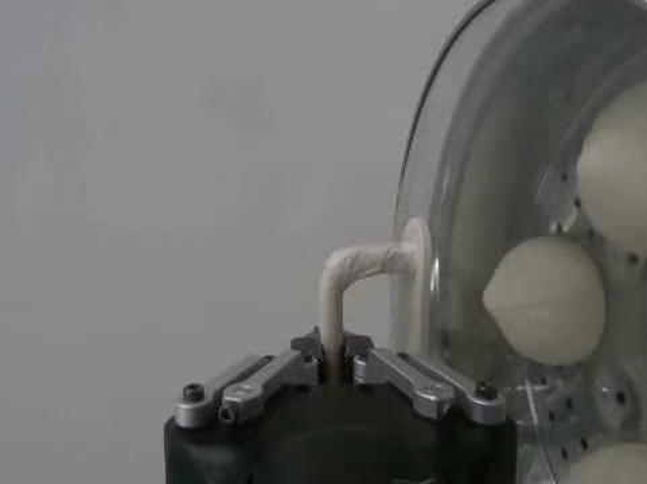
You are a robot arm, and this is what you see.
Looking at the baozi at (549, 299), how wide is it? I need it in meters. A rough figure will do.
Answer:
Approx. 0.06m.
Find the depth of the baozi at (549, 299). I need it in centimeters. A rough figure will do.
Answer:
Approx. 25cm.
